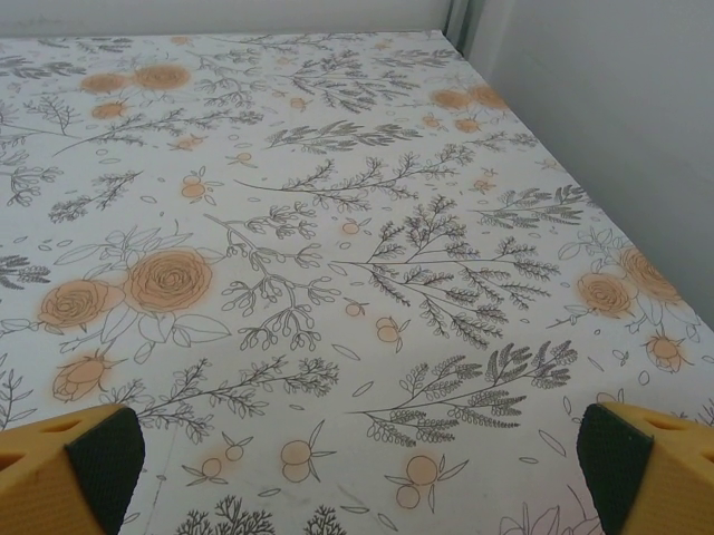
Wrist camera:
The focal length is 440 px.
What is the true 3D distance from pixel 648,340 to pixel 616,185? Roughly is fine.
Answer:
23 centimetres
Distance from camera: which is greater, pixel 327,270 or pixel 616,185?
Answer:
pixel 616,185
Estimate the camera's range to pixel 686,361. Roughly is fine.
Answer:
21 centimetres
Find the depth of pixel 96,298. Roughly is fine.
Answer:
20 centimetres
